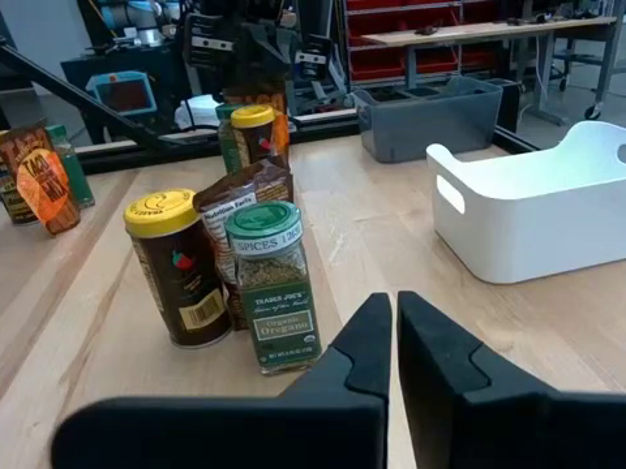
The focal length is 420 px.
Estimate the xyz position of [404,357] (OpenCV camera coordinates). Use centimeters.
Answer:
(1.9, 2.5, 8.6)

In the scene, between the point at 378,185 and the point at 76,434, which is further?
the point at 378,185

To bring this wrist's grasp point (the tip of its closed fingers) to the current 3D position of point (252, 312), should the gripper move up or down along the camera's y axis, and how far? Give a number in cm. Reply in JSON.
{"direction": "down", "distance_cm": 2.7}

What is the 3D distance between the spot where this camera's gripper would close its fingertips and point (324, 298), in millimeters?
241

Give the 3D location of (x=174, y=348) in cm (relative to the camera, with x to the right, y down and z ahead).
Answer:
(-10.1, 8.4, 32.0)

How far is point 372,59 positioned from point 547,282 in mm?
4430

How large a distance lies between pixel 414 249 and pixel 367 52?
435.0 centimetres

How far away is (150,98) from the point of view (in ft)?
8.274

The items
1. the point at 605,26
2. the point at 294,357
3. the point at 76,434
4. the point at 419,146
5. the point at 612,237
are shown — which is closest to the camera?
the point at 76,434

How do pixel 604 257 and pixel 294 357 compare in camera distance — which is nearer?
pixel 294 357

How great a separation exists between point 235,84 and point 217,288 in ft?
1.023

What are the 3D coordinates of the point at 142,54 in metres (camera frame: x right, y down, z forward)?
(-0.945, -1.011, 2.446)

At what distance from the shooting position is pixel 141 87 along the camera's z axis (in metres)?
2.483

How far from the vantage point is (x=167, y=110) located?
2.620 metres

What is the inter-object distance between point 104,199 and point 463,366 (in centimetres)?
61.8

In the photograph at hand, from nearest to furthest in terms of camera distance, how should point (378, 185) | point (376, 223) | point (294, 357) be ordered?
point (294, 357) < point (376, 223) < point (378, 185)

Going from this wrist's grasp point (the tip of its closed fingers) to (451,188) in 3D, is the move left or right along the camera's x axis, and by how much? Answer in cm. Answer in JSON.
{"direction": "right", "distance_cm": 9.7}

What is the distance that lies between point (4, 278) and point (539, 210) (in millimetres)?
497

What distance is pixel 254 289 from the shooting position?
0.811ft

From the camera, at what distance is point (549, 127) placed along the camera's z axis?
3265 millimetres

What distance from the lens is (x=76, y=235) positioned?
513 mm

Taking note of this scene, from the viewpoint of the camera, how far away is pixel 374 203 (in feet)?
1.603

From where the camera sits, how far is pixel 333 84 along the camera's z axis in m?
0.591

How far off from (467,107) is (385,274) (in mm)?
316

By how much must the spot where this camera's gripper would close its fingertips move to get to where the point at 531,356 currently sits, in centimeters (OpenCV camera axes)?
(12.3, 6.1, 15.6)

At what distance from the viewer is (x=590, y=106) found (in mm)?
3509

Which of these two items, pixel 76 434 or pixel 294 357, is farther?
pixel 294 357
